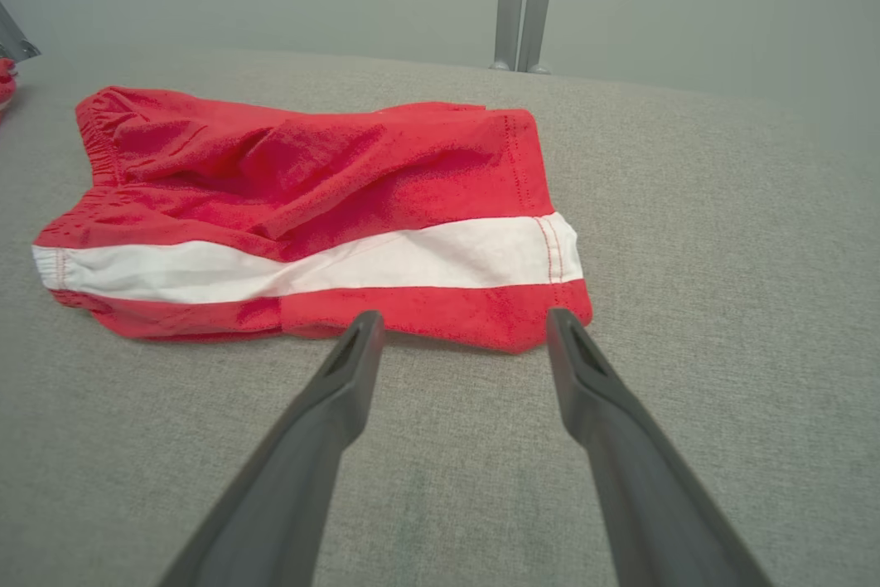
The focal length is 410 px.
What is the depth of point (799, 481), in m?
0.188
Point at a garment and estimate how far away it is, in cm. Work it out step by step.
Pixel: (316, 181)
Edge pixels: (68, 210), (577, 234)
Size in the image = √((577 − 68)² + (234 − 210)²) = 510 px
True size ≈ 29.1 cm
Distance from the camera = focal length × true size / size in the image = 410 × 29.1 / 510 = 23.4 cm
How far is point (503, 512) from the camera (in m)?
0.184
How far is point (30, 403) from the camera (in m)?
0.214
